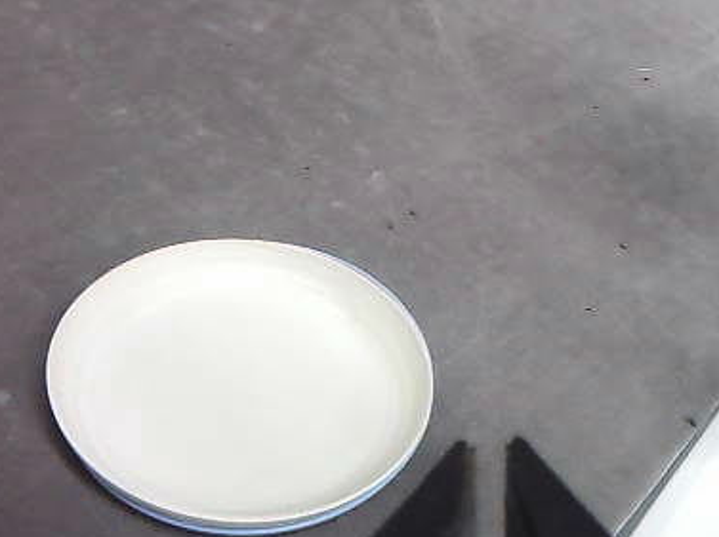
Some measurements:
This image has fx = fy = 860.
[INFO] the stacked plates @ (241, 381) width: 20.9 cm
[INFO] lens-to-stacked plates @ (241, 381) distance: 50.5 cm
